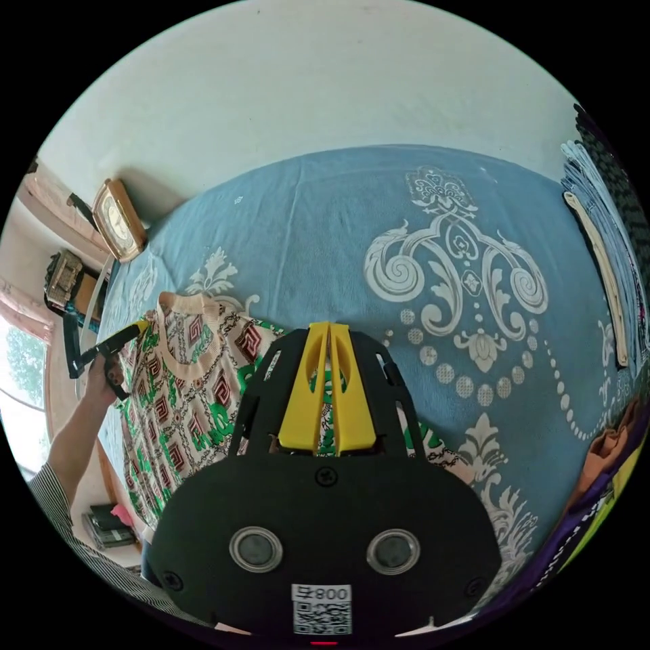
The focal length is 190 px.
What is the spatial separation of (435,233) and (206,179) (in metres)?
0.639

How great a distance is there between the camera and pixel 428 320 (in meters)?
0.169

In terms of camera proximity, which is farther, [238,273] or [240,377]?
[238,273]

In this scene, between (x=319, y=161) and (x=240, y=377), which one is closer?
(x=240, y=377)

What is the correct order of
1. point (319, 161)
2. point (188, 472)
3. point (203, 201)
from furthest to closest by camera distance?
1. point (203, 201)
2. point (319, 161)
3. point (188, 472)

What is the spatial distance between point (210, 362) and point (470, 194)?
0.452 meters

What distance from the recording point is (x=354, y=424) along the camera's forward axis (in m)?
0.064

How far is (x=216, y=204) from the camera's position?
14.17 inches

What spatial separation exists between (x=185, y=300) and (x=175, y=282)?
9.9 cm

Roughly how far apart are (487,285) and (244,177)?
0.541 m

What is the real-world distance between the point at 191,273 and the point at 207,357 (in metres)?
0.192

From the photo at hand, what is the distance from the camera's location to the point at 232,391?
20.4cm

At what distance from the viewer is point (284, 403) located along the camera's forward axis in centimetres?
7.0

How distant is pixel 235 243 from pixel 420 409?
0.354 meters

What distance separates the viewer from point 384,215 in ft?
0.709

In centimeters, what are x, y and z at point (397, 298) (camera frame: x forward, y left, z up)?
(18.4, -7.4, 3.2)

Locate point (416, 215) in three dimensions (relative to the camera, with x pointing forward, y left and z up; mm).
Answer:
(203, -118, 148)

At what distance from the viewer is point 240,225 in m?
0.297

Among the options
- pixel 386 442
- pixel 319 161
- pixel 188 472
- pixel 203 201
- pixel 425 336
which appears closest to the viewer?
pixel 386 442

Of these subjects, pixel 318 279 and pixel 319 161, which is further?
pixel 319 161

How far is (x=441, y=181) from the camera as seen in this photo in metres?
0.208

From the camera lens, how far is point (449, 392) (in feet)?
0.478

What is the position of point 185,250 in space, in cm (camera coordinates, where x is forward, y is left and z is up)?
(34.7, 32.7, 18.5)
